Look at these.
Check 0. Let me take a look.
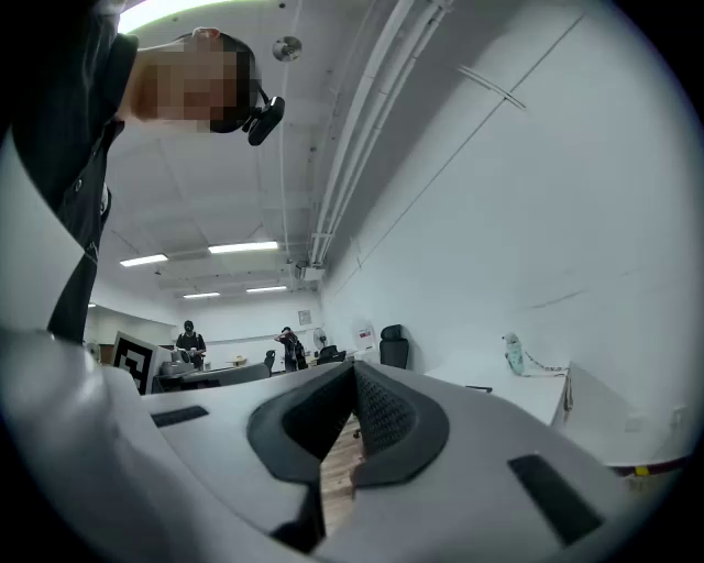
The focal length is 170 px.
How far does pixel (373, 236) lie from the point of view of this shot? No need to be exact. 7 ft
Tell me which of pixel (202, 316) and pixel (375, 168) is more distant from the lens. pixel (202, 316)
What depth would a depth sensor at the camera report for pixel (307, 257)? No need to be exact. 14 ft
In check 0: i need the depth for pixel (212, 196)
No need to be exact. 7 ft
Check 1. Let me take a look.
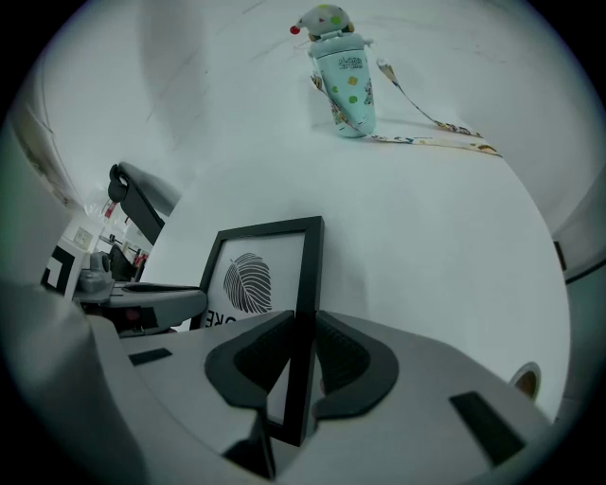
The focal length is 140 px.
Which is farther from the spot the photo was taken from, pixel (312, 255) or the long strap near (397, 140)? the long strap near (397, 140)
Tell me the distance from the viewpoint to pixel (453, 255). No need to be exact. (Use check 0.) 4 ft
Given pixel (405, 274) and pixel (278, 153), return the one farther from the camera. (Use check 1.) pixel (278, 153)
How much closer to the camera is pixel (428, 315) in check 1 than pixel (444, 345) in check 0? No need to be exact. 4 ft
